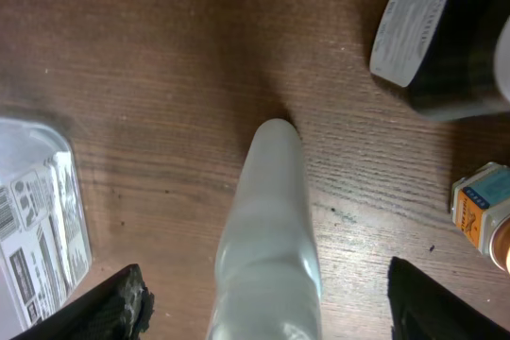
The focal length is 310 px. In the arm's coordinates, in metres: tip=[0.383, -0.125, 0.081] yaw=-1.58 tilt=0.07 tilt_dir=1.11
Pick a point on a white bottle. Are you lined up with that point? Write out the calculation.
White bottle: at (267, 261)
Going straight down, the gripper lands at: (264, 168)
Gap right in the image ~ 0.005 m
Gap up in the image ~ 0.015 m, ignoring height (the point only appears below the landing spot because of the viewpoint)
Image right, in the arm's axes = (cos(yaw), sin(yaw)) = (cos(-1.58), sin(-1.58)) = (-0.009, -1.000)
Image up, in the arm's axes = (-sin(yaw), cos(yaw)) = (1.000, -0.009)
Move = gap right * image right + gap up * image up = 0.005 * (-0.009, -1.000) + 0.015 * (1.000, -0.009) = (0.015, -0.005) m
Goal = tip + move = (0.383, -0.125) + (0.015, -0.005) = (0.398, -0.130) m
Length of the move = sqrt(0.015**2 + (-0.005)**2) = 0.016 m
Lined up (within 0.02 m)? 0.016 < 0.02, so yes
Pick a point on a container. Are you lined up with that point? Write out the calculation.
Container: at (504, 207)
Going straight down, the gripper lands at: (264, 168)
Gap right in the image ~ 0.110 m
Gap up in the image ~ 0.000 m
Image right, in the arm's axes = (cos(yaw), sin(yaw)) = (cos(-1.58), sin(-1.58)) = (-0.009, -1.000)
Image up, in the arm's axes = (-sin(yaw), cos(yaw)) = (1.000, -0.009)
Move = gap right * image right + gap up * image up = 0.110 * (-0.009, -1.000) + 0.000 * (1.000, -0.009) = (-0.001, -0.110) m
Goal = tip + move = (0.383, -0.125) + (-0.001, -0.110) = (0.382, -0.235) m
Length of the move = sqrt((-0.001)**2 + (-0.110)**2) = 0.110 m
Lined up (within 0.02 m)? 0.110 >= 0.02, so no
